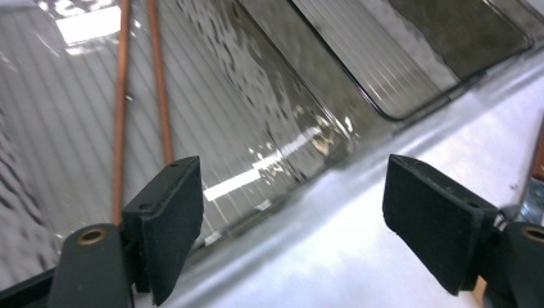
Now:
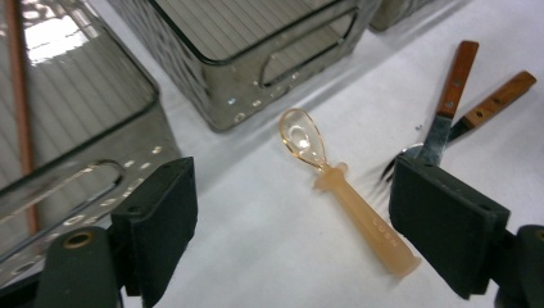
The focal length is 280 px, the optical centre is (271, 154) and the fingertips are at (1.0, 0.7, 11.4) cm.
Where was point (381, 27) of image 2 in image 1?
[476, 85]
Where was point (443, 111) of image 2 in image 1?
[539, 174]
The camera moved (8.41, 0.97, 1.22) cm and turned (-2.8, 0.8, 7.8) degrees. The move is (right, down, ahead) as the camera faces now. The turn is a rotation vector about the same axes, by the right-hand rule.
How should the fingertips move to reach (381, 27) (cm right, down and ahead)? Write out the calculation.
In image 1: (476, 85)
Lens distortion: small
Without the rotation = (476, 85) rotated by (2.8, -0.8, -7.8) degrees = (461, 44)
Shift in x = 461 − 381 = 80 px
Pixels from centre = 461 − 271 = 190 px
Depth = (focal length × move right − pixels from centre × move ahead) ÷ shift = (280 × 8.41 − 190 × 1.22) ÷ 80 = (2354.8 − 231.8) ÷ 80 = 2123 ÷ 80 = 26.5 cm
Right of the camera = (x − centre x) × depth ÷ focal length = (381 − 271) × 26.5 ÷ 280 = 10.4 cm
Down from the camera = (y − centre y) × depth ÷ focal length = (27 − 154) × 26.5 ÷ 280 = -12.0 cm
Offset = (right, down, depth) − fingertips = (10.4, -12.0, 26.5) − (1.0, 0.7, 11.4) = (9.4, -12.7, 15.1) cm
Is that point where the fingertips would close? no
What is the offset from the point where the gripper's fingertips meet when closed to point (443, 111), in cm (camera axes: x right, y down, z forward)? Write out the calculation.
In image 1: (539, 174)
Lens distortion: small
Without the rotation = (539, 174) rotated by (2.8, -0.8, -7.8) degrees = (531, 124)
Shift in x = 531 − 443 = 88 px
Pixels from centre = 531 − 271 = 260 px
Depth = (focal length × move right − pixels from centre × move ahead) ÷ shift = (280 × 8.41 − 260 × 1.22) ÷ 88 = (2354.8 − 317.2) ÷ 88 = 2037.6 ÷ 88 = 23.2 cm
Right of the camera = (x − centre x) × depth ÷ focal length = (443 − 271) × 23.2 ÷ 280 = 14.3 cm
Down from the camera = (y − centre y) × depth ÷ focal length = (111 − 154) × 23.2 ÷ 280 = -3.6 cm
Offset = (right, down, depth) − fingertips = (14.3, -3.6, 23.2) − (1.0, 0.7, 11.4) = (13.3, -4.3, 11.8) cm
Is that point where the fingertips would close? no
